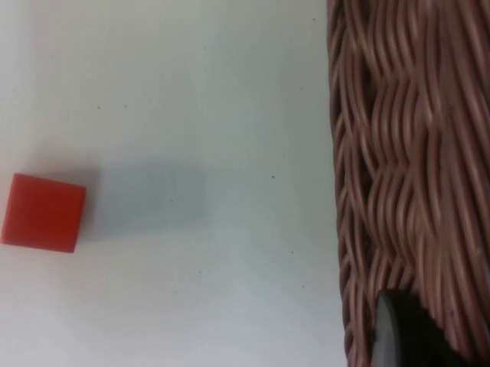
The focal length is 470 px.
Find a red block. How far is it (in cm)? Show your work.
Position in the image: (43, 212)
Edges: (37, 248), (50, 179)
Size in pixels = sqrt((50 - 37)**2 + (248 - 179)**2) = 70 px
True size ~ 3.0 cm
Distance from the camera = focal length * true size / size in pixels = 470 * 3.0 / 70 = 20.1 cm
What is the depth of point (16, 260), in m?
0.222
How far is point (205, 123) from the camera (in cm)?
26.7
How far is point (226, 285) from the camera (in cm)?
27.0
